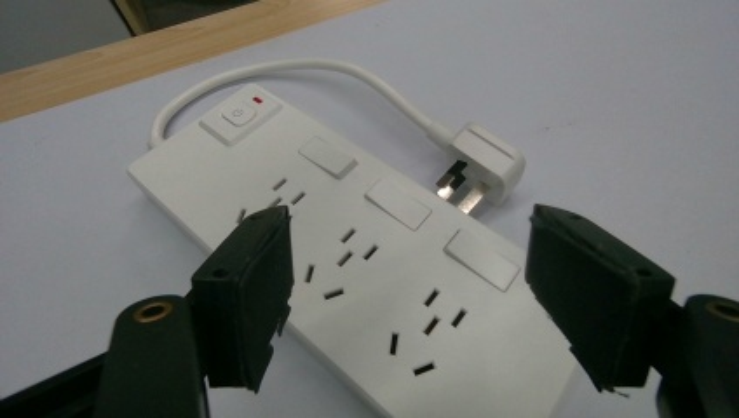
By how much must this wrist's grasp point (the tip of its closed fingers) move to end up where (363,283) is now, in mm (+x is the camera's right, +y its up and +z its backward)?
(-12, -23, -41)

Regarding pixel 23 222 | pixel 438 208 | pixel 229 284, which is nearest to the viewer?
pixel 229 284

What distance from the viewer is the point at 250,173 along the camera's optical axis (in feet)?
0.611

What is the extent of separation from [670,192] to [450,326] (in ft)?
0.509

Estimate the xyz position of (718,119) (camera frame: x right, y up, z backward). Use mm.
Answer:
(216, 56, -232)

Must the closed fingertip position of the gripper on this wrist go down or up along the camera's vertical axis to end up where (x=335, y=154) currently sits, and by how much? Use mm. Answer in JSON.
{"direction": "up", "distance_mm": 35}

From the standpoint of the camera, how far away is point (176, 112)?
0.243 m

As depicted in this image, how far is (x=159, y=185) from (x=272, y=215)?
0.391ft

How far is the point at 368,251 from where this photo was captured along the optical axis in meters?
0.162

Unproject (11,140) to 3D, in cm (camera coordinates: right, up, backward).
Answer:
(-22.6, 4.4, -23.7)

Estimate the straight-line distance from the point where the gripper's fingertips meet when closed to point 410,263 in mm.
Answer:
47

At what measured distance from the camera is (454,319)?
0.145 meters

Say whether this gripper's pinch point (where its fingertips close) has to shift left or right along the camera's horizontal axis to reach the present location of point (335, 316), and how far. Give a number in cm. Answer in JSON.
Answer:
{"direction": "left", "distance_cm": 2.3}

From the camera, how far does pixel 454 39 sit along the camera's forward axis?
0.283 m

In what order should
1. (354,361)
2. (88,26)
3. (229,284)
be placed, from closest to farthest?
(229,284) → (354,361) → (88,26)

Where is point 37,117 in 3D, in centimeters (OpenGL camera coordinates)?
(-21.9, 6.0, -24.7)

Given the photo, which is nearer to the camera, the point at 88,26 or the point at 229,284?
the point at 229,284

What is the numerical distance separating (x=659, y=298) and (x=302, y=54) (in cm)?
26.8

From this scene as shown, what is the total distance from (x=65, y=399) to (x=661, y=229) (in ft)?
0.783

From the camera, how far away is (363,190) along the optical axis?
17.9cm

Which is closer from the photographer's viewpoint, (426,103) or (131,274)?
(131,274)

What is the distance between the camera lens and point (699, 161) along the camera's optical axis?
215mm

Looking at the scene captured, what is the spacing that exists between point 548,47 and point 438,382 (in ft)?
0.825

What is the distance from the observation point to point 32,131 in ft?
0.790

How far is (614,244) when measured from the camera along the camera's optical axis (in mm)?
77

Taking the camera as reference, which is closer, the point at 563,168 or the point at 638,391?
the point at 638,391

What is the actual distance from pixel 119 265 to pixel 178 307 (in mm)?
151
